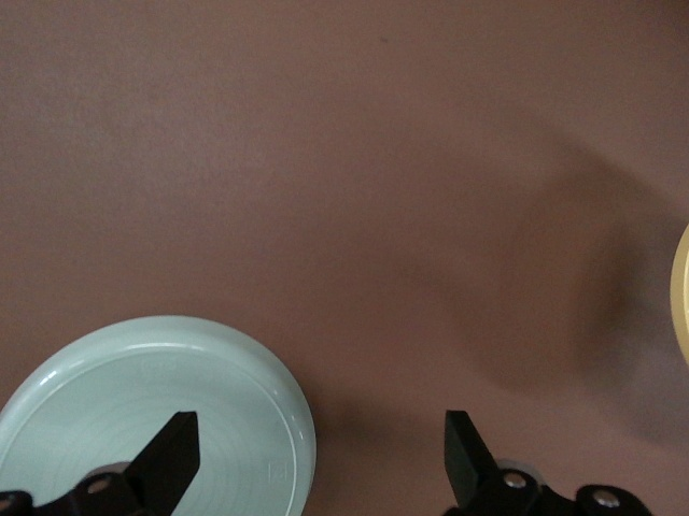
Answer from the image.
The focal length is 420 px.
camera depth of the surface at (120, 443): 23.0 centimetres.
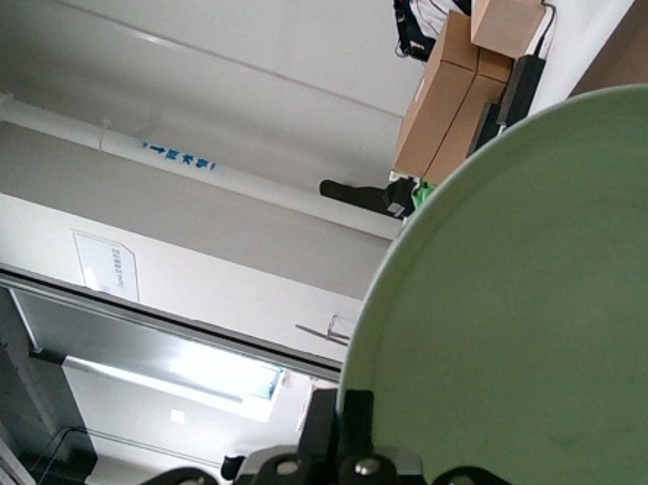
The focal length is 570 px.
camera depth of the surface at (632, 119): 14.1 centimetres.
